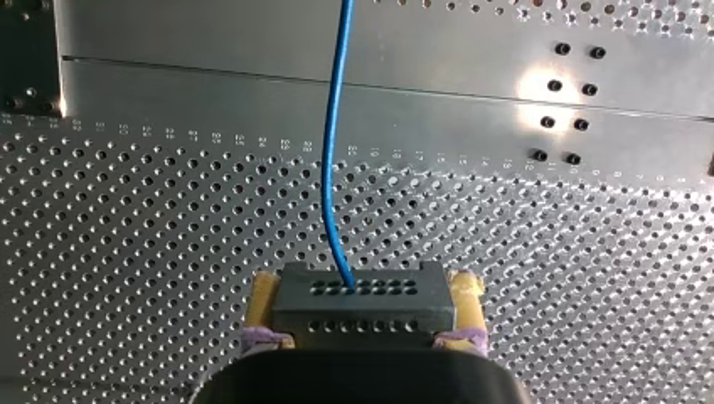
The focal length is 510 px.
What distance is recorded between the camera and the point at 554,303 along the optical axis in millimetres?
507

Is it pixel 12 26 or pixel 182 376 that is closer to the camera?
pixel 12 26

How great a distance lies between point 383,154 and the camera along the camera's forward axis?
456 mm

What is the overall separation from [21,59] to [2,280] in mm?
212

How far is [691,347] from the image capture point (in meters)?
0.522

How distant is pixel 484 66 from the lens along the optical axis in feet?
1.423

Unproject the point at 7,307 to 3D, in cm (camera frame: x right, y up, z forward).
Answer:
(-34.5, -8.9, 49.8)

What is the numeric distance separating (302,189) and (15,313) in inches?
12.28

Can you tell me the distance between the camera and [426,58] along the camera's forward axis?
431 mm

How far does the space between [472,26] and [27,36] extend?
368 mm

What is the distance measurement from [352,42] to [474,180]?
163 millimetres

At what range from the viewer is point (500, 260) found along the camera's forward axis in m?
0.492

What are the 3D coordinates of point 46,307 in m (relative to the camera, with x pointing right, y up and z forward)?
(-0.306, -0.089, 0.498)

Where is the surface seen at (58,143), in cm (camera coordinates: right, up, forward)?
(-26.6, 6.4, 45.0)

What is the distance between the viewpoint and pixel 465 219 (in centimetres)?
47.8

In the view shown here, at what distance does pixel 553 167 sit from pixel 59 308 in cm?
49.0

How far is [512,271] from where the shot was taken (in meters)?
0.494

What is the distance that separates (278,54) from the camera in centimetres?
42.9

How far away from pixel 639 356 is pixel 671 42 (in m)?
0.306
